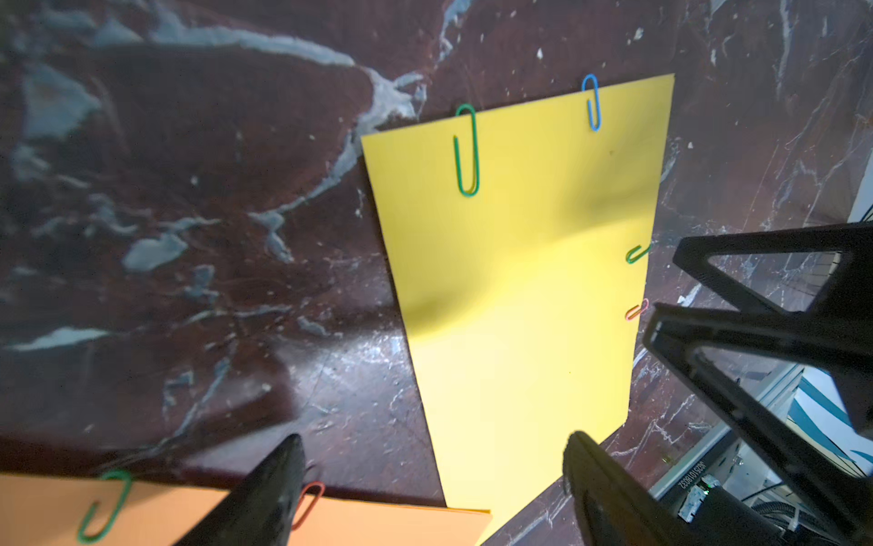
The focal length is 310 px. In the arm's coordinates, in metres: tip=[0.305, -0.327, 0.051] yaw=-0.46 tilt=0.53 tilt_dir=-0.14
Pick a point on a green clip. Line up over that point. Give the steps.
Green clip: pixel (105, 506)
Where the gripper would land: (396, 383)
Offset right in the picture ≈ -0.087 m
Offset up in the picture ≈ -0.007 m
Picture right, in the arm's axes = (cos(yaw), sin(yaw)) = (cos(-0.46), sin(-0.46)) = (0.896, -0.444)
Picture up, in the arm's axes = (-sin(yaw), cos(yaw)) = (0.444, 0.896)
Move = offset right × picture right + offset up × picture up = -0.087 × (0.896, -0.444) + (-0.007) × (0.444, 0.896) = (-0.081, 0.032) m
New position = tip + move = (0.305, -0.327) + (-0.081, 0.032) = (0.224, -0.295) m
Distance to move = √((-0.081)² + 0.032²) = 0.087 m
Lined up to begin with (within 0.02 m)? 0.087 ≥ 0.02, so no
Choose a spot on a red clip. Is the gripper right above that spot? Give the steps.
Red clip: pixel (311, 505)
Where the gripper would land: (396, 383)
Offset right in the picture ≈ -0.037 m
Offset up in the picture ≈ -0.038 m
Picture right, in the arm's axes = (cos(yaw), sin(yaw)) = (cos(-0.46), sin(-0.46)) = (0.896, -0.444)
Picture up, in the arm's axes = (-sin(yaw), cos(yaw)) = (0.444, 0.896)
Move = offset right × picture right + offset up × picture up = -0.037 × (0.896, -0.444) + (-0.038) × (0.444, 0.896) = (-0.050, -0.018) m
New position = tip + move = (0.305, -0.327) + (-0.050, -0.018) = (0.255, -0.345) m
Distance to move = √((-0.050)² + (-0.018)²) = 0.053 m
Lined up (within 0.02 m)? 0.053 ≥ 0.02, so no
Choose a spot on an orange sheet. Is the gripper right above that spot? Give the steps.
Orange sheet: pixel (378, 524)
Where the gripper would land: (396, 383)
Offset right in the picture ≈ -0.012 m
Offset up in the picture ≈ -0.065 m
Picture right, in the arm's axes = (cos(yaw), sin(yaw)) = (cos(-0.46), sin(-0.46)) = (0.896, -0.444)
Picture up, in the arm's axes = (-sin(yaw), cos(yaw)) = (0.444, 0.896)
Move = offset right × picture right + offset up × picture up = -0.012 × (0.896, -0.444) + (-0.065) × (0.444, 0.896) = (-0.040, -0.053) m
New position = tip + move = (0.305, -0.327) + (-0.040, -0.053) = (0.265, -0.380) m
Distance to move = √((-0.040)² + (-0.053)²) = 0.066 m
Lined up (within 0.02 m)? 0.066 ≥ 0.02, so no
